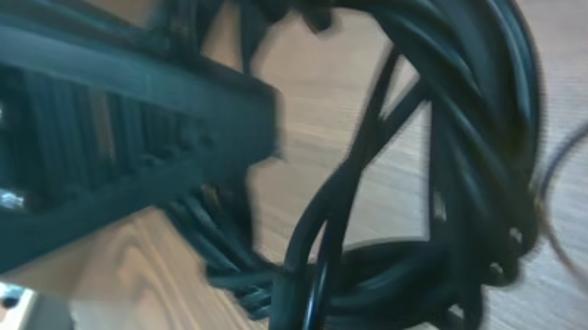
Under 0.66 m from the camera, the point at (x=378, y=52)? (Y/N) Y.
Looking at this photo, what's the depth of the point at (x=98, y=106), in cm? Around 10.3 cm.
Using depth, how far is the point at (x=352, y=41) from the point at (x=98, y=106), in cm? Around 34.0 cm.
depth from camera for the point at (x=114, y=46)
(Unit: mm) Around 100 mm.
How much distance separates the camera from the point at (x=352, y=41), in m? Around 0.417 m.
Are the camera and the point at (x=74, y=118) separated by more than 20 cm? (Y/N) N.
